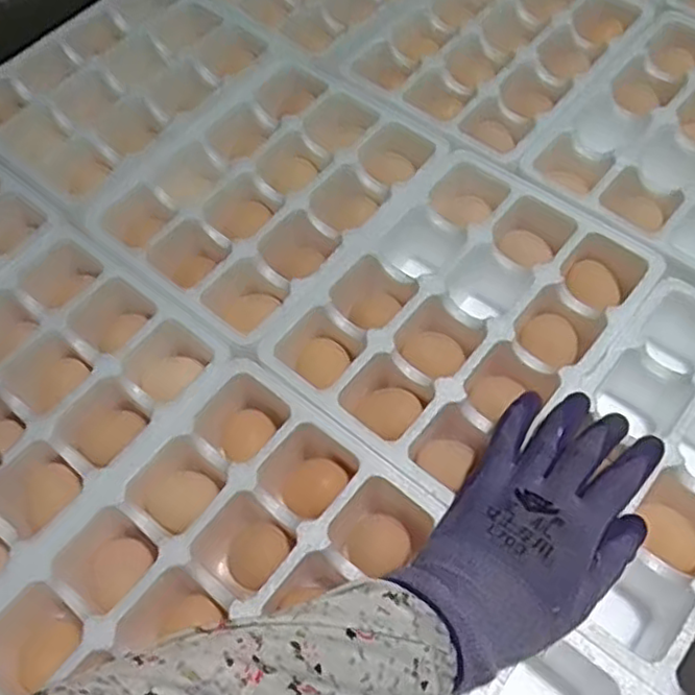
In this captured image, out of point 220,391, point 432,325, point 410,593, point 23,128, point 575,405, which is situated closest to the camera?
point 410,593

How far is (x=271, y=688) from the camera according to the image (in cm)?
28.5

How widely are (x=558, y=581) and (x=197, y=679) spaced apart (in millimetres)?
181

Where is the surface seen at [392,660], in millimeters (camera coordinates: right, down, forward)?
(20, 141, 310)

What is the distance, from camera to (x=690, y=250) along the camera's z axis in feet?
1.625

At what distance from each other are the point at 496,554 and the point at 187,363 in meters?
0.265

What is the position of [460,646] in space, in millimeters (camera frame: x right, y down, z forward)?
(53, 141, 324)

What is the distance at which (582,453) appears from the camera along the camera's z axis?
0.394 metres

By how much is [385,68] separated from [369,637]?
479mm

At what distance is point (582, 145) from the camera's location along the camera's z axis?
1.811 ft

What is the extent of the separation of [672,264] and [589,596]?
0.255 m

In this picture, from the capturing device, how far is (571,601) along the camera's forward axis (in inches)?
13.65

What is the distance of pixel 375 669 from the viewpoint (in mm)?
306

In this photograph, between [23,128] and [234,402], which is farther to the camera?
[23,128]

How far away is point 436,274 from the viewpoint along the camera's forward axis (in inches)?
19.55

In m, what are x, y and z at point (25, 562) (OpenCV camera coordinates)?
(-0.189, 0.127, 0.404)

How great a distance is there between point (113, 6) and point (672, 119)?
19.99 inches

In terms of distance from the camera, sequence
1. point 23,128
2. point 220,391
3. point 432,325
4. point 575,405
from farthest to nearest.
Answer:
point 23,128, point 432,325, point 220,391, point 575,405

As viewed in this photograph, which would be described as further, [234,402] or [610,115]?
[610,115]

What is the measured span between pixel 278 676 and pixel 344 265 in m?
0.295

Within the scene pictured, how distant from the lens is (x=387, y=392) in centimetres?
49.0

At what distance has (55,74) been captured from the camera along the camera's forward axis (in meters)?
0.601
